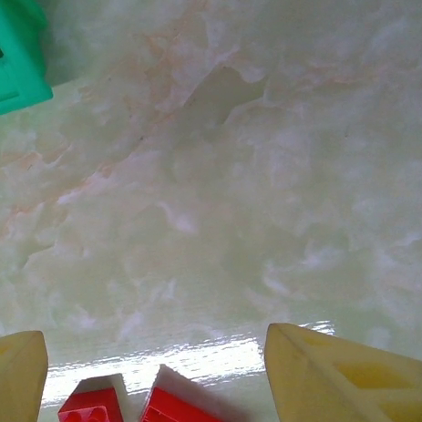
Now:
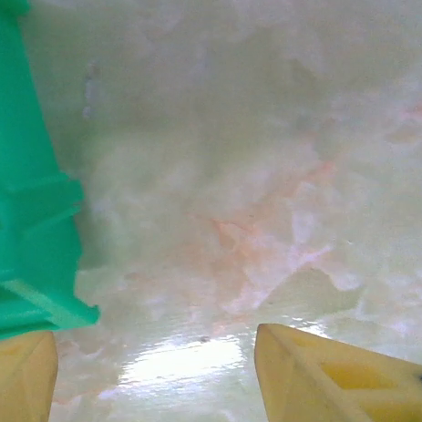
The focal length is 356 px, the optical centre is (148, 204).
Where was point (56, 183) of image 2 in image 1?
out of view
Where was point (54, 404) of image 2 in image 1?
[20, 213]
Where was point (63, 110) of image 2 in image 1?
out of view
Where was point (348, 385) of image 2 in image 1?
on the gripper
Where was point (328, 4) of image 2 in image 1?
out of view
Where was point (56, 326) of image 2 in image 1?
[16, 97]
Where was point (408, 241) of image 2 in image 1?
[299, 36]
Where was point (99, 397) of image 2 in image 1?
[58, 202]
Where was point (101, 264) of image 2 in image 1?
[61, 82]
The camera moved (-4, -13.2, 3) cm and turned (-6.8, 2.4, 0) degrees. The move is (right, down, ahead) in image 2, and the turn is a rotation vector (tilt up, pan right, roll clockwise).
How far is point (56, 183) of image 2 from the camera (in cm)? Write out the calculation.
Match in image 1: out of view, so can't triangulate
Depth ≈ 13.7 cm
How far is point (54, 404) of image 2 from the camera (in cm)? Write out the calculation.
Match in image 1: (20, 213)
Lens distortion: small
With the camera's turn undone = (20, 213) rotated by (6.8, -2.4, 0) degrees = (2, 170)
Parallax in y = 170 - 404 = -234 px
Pixels from centre = 170 - 204 = -34 px
Depth = (focal length × move down - pixels from centre × move ahead) / parallax = (356 × (-13.2) - (-34) × 3) / (-234) = (-4699.2 - (-102)) / (-234) = -4597.2 / (-234) = 19.6 cm
